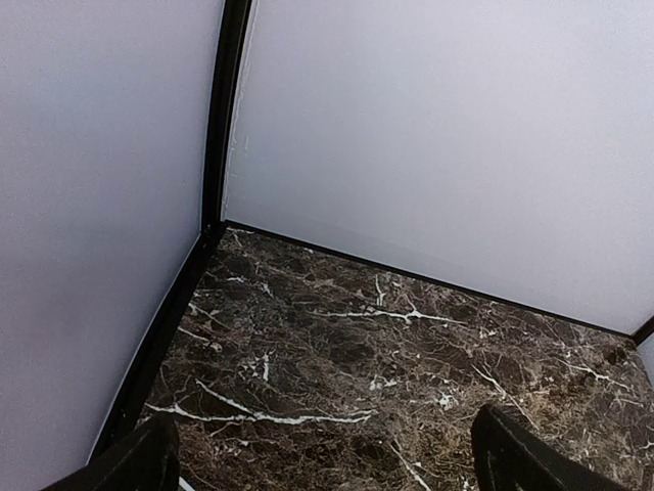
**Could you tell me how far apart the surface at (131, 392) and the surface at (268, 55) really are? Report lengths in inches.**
19.4 in

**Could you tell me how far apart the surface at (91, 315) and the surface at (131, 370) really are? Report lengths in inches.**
5.4 in

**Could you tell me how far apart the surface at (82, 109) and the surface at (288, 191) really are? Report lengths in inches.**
16.2 in

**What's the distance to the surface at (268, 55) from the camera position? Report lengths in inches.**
17.8 in

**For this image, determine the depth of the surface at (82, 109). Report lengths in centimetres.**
20.1 cm

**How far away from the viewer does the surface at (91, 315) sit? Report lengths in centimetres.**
28.7 cm

